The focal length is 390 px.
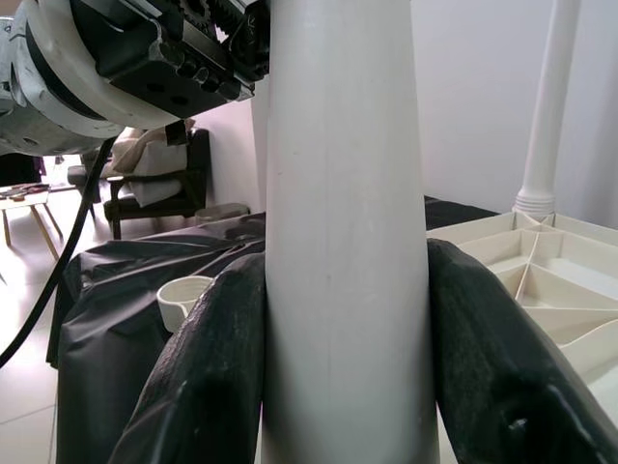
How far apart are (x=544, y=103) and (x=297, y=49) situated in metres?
0.547

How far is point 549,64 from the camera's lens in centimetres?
49.6

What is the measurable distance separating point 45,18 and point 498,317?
0.151 metres

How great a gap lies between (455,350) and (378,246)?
0.022m

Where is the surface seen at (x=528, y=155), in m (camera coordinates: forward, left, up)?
(0.546, -0.309, 0.102)

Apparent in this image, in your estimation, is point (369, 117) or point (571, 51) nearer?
point (369, 117)

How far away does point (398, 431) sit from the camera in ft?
0.227

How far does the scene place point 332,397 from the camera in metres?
0.068

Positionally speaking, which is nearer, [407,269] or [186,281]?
[407,269]

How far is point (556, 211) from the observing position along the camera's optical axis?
0.585 metres

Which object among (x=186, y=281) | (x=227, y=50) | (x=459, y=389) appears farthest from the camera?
(x=186, y=281)

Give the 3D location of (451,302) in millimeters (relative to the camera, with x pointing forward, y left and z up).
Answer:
(68, -25, -13)

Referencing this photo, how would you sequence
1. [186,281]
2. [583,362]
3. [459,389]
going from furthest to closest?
1. [186,281]
2. [583,362]
3. [459,389]

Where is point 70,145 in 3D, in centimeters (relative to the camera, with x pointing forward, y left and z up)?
(17.7, 10.8, 3.7)

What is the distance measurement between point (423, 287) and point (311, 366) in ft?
0.086

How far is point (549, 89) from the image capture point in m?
0.503

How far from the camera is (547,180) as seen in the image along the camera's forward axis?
536mm

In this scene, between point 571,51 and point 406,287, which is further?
point 571,51

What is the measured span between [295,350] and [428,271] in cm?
3.1

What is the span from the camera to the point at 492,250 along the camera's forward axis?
47.4cm

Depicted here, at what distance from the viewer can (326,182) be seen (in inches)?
2.95

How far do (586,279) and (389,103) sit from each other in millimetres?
451

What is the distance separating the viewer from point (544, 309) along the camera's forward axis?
33.1 cm
